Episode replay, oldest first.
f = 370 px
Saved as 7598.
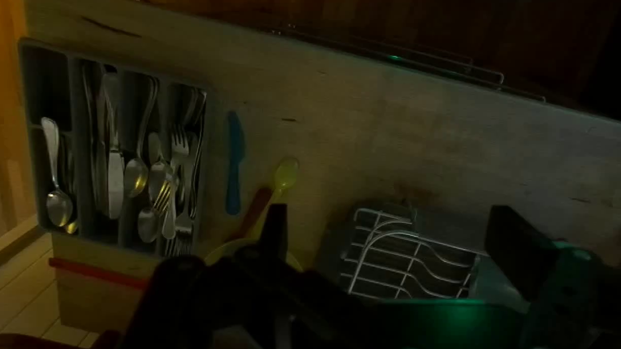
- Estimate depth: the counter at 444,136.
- 526 millimeters
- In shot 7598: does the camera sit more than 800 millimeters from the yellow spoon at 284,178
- no
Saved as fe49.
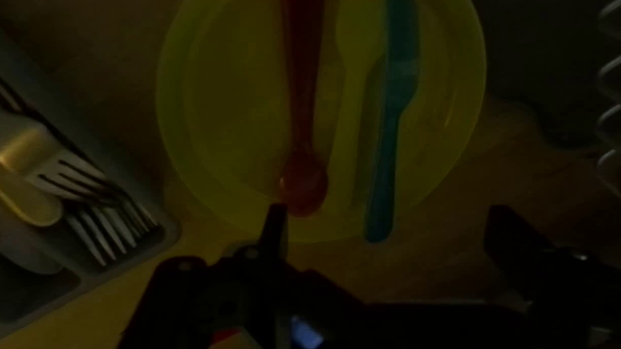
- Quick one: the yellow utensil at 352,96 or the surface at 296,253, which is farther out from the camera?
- the surface at 296,253
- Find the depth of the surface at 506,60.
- 215 millimeters
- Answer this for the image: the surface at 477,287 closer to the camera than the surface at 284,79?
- no
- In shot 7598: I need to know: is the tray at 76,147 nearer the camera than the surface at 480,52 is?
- yes
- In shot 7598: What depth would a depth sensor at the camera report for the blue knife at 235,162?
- 572 millimeters
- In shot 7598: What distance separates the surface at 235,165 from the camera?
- 575 millimeters
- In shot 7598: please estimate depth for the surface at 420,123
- 520 millimeters
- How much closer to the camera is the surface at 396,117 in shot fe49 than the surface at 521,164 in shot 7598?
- 308 millimeters
